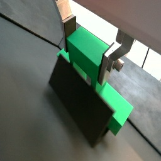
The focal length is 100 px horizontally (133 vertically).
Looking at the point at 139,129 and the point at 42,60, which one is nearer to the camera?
the point at 42,60

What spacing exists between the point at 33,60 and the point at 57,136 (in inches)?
6.20

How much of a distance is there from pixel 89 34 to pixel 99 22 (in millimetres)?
548

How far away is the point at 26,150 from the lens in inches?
3.29

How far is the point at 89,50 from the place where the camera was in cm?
13.3

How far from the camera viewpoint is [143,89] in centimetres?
36.7

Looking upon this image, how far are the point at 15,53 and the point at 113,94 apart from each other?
7.73 inches

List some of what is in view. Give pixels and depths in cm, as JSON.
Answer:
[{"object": "dark fixture", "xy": [76, 106], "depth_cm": 15.2}]

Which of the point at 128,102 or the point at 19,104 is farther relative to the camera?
the point at 128,102

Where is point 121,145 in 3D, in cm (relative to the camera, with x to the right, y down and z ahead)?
(7.9, 9.0, 18.2)

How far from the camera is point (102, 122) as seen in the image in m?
0.13

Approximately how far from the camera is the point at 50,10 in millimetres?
479

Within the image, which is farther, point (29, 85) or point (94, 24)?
point (94, 24)

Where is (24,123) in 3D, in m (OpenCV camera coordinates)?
(-0.055, 0.033, 0.100)

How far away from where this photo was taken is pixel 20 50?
22.4cm

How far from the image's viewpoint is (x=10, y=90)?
12.1 centimetres

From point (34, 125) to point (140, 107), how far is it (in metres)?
0.34

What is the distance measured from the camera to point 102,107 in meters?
0.13
